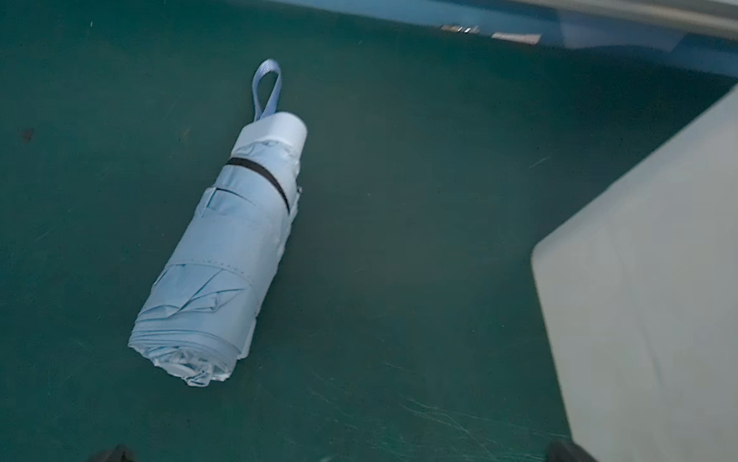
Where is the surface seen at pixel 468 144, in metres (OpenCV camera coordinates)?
(0.079, -0.065, 0.350)

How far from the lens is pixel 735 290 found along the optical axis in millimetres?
186

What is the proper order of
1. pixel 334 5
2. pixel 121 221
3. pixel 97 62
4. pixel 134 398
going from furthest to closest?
pixel 334 5 > pixel 97 62 > pixel 121 221 > pixel 134 398

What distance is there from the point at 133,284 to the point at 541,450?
0.852 feet

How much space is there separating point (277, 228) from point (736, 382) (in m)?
0.213

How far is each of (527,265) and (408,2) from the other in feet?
0.778

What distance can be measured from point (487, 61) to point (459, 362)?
0.253 m

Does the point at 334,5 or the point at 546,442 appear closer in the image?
the point at 546,442

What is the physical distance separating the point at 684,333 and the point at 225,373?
0.212 meters

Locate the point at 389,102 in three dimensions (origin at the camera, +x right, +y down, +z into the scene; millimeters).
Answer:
(15, -97, 349)

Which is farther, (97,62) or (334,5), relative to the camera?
(334,5)

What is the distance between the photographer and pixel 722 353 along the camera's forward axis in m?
0.190

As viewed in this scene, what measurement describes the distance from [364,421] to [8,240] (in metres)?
0.233

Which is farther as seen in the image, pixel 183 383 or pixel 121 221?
pixel 121 221

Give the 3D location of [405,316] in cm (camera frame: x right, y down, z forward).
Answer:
(2.2, 5.1, 28.1)

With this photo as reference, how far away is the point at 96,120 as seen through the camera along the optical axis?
11.18 inches

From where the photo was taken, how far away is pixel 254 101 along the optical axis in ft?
1.050

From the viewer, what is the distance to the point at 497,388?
0.911 ft

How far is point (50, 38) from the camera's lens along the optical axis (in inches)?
11.89

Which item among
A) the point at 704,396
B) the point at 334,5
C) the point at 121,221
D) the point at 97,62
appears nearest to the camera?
the point at 704,396

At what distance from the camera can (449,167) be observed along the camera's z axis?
1.104 feet

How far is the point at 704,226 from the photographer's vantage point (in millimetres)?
199

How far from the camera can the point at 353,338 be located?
268mm
